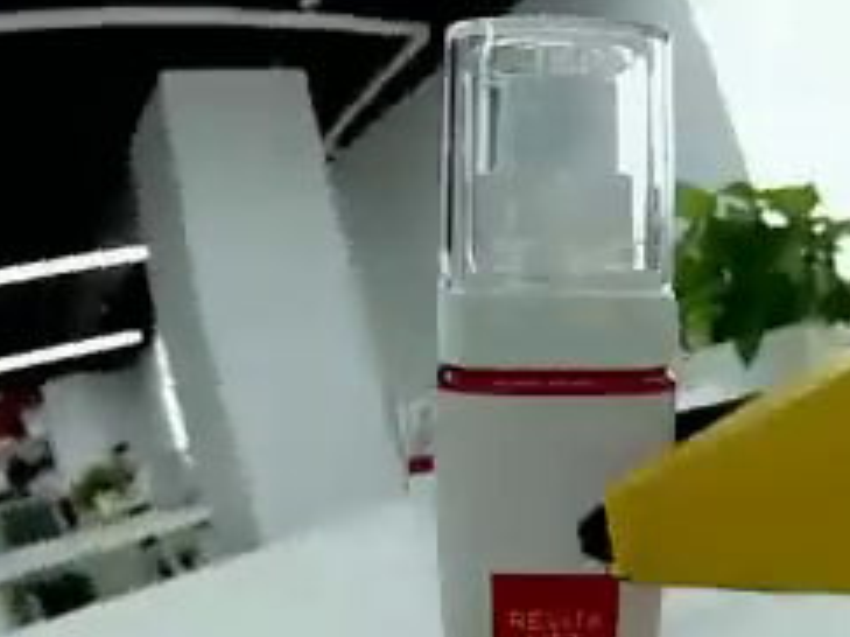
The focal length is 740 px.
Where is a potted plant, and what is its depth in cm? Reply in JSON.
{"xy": [767, 302], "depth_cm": 93.8}
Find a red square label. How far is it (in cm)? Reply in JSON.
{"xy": [550, 617], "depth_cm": 8.5}
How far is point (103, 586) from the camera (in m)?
3.190
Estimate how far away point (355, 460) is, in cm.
291.6
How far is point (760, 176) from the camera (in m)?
2.389
